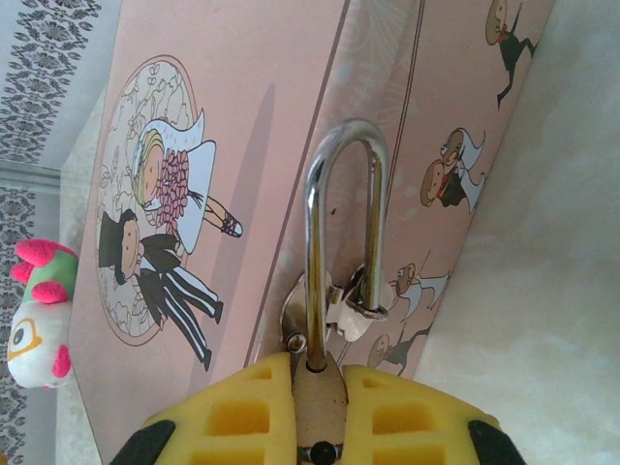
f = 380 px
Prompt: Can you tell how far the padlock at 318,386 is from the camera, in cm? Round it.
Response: approx. 8 cm

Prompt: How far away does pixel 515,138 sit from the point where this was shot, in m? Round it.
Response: approx. 0.13 m

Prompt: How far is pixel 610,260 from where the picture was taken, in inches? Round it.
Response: approx. 4 in

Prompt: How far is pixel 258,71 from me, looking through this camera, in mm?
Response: approx. 101 mm

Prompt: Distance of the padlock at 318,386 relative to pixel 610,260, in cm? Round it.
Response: approx. 9 cm

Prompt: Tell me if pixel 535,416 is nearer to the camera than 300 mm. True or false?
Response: true

